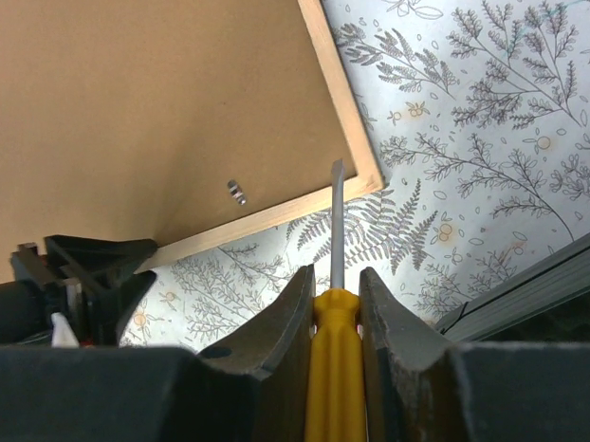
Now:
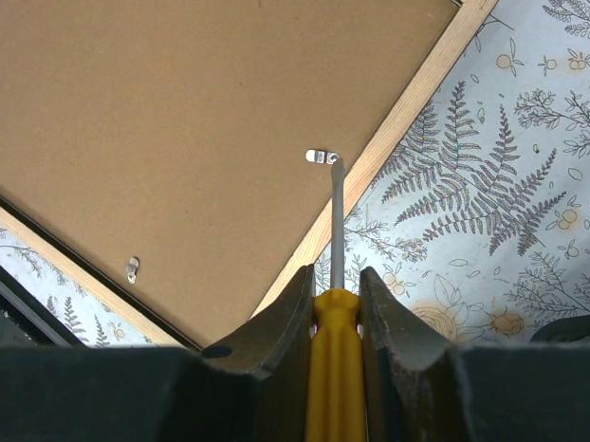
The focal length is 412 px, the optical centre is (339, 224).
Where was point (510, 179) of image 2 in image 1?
[392, 210]
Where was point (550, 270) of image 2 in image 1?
[444, 277]
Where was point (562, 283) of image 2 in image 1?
[456, 285]
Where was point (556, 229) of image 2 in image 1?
[438, 242]
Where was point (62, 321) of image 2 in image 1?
hidden
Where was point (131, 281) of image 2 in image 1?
hidden
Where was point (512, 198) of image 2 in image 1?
[397, 224]
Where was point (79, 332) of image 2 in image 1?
hidden
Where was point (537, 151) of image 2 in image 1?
[405, 183]
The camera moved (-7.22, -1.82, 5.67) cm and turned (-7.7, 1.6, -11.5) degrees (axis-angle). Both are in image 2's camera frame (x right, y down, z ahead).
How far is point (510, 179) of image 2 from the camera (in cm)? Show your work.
Same point in image 1: (392, 210)
Lens distortion: small
With the camera's turn undone = (392, 210) rotated by (7.7, -1.6, 11.5) degrees = (388, 164)
Shift in x = 388 - 510 = -122 px
Pixels from centre = 388 - 339 = 49 px
Depth = (focal length · move right - pixels from centre · move ahead) / shift = (412 · (-7.22) - 49 · 5.67) / (-122) = (-2974.64 - 277.83) / (-122) = -3252.47 / (-122) = 26.7 cm
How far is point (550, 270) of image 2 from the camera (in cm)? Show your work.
Same point in image 1: (444, 277)
Lens distortion: small
With the camera's turn undone = (444, 277) rotated by (7.7, -1.6, 11.5) degrees = (424, 240)
Shift in x = 424 - 550 = -126 px
Pixels from centre = 424 - 339 = 85 px
Depth = (focal length · move right - pixels from centre · move ahead) / shift = (412 · (-7.22) - 85 · 5.67) / (-126) = (-2974.64 - 481.95) / (-126) = -3456.59 / (-126) = 27.4 cm
